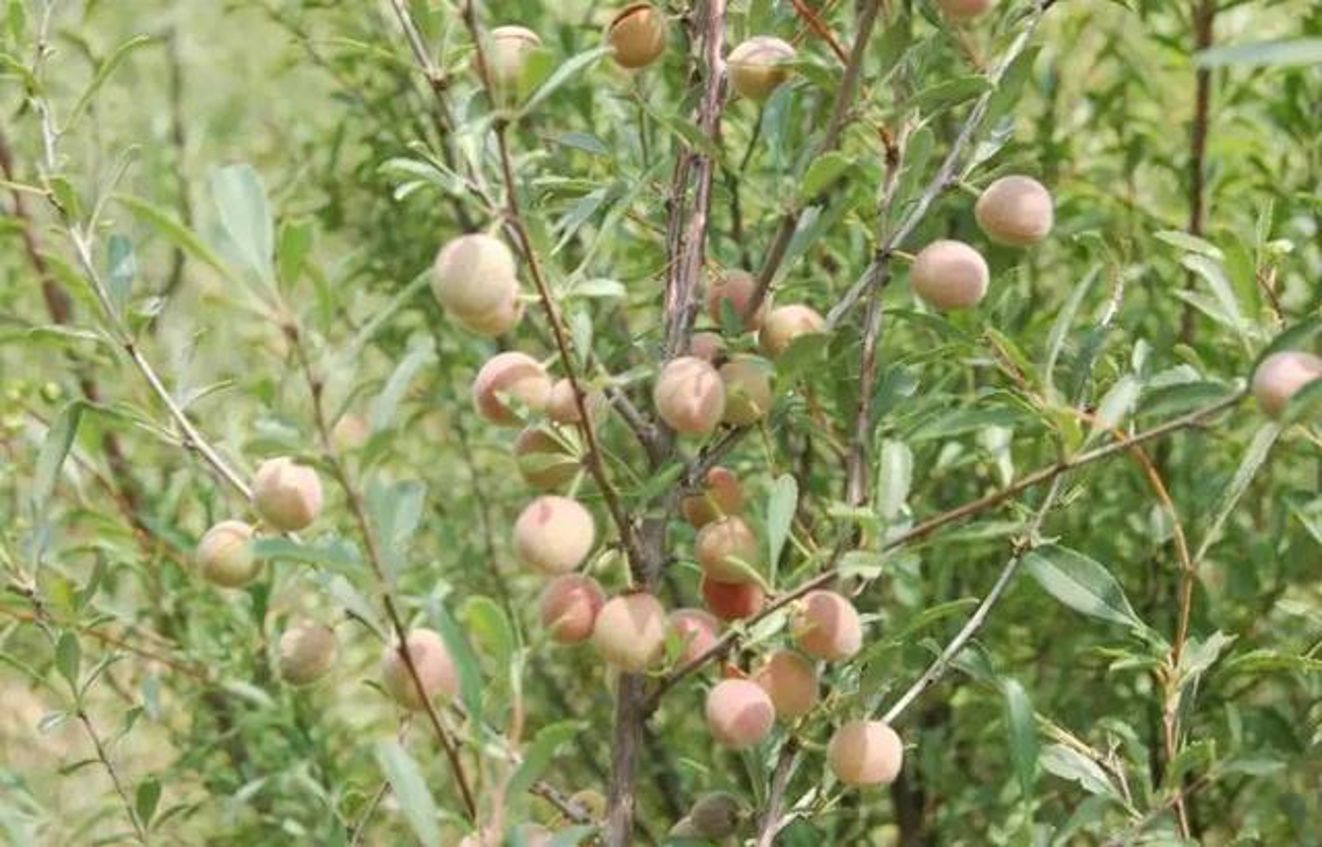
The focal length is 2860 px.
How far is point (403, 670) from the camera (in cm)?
69.9
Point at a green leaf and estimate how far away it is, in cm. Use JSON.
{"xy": [1081, 583], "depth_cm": 74.6}
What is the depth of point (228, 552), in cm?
73.3
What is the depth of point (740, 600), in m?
0.738
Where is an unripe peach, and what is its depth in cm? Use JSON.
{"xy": [474, 275], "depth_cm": 65.7}
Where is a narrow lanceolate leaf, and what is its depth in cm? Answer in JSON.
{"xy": [1238, 484], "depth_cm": 74.2}
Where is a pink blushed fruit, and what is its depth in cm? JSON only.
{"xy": [554, 534], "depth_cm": 68.8}
